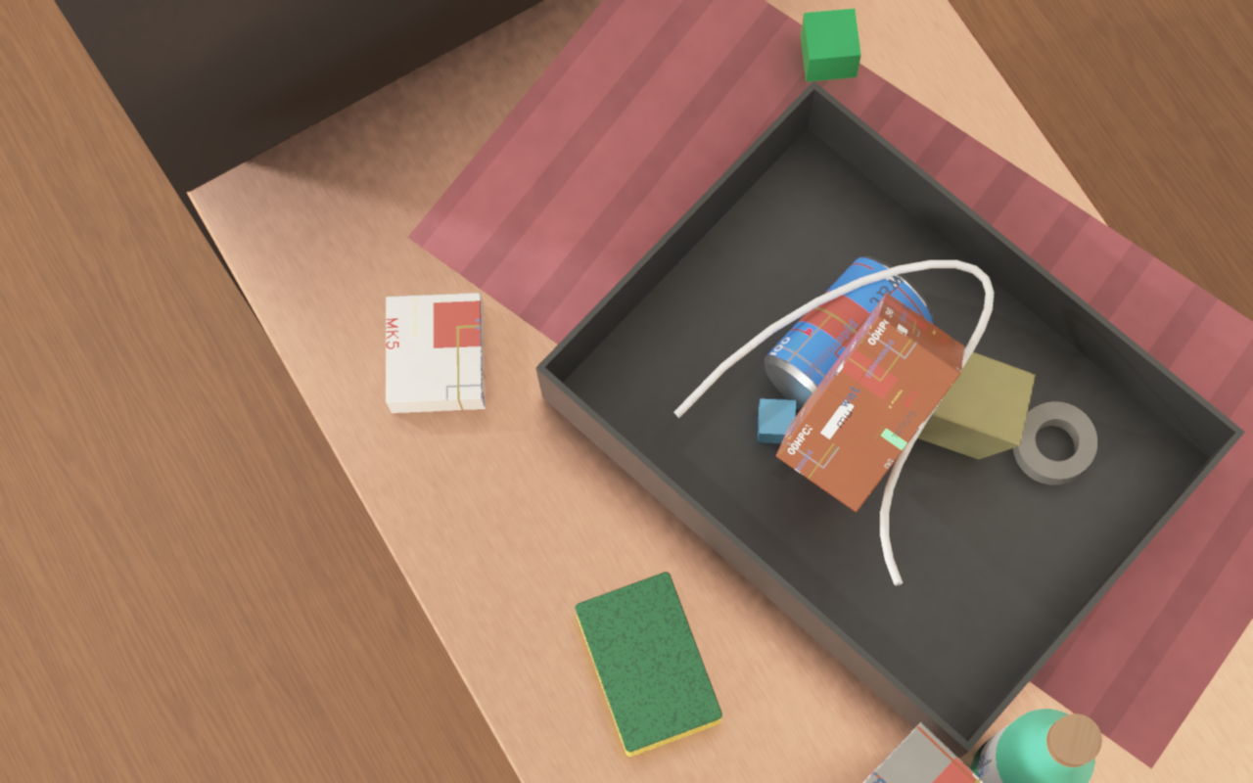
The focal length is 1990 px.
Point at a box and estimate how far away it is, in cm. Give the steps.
Location: (435, 352)
Opposite edges: (434, 294), (436, 410)
Span in the image = sqrt((436 - 434)**2 + (410 - 294)**2) = 116 px
Actual span ~ 8.7 cm
Depth = focal length * actual span / span in the image = 1990 * 8.7 / 116 = 149.2 cm
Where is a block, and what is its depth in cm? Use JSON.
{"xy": [774, 419], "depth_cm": 145.0}
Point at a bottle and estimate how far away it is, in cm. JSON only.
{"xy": [1041, 750], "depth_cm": 121.6}
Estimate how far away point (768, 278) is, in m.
1.51
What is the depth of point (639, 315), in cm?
150.2
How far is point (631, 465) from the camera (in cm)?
143.5
